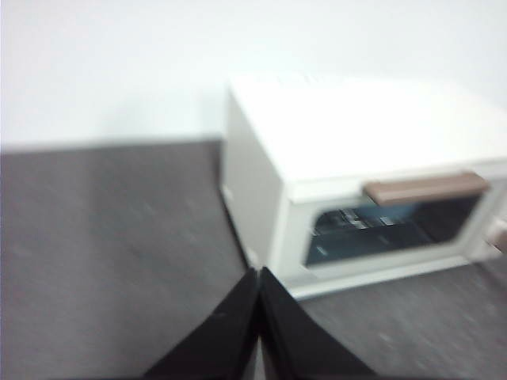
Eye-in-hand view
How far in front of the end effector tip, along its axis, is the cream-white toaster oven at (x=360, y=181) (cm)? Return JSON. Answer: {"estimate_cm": 21.8}
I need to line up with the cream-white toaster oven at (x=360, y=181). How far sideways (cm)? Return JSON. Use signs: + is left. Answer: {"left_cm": -9.4}
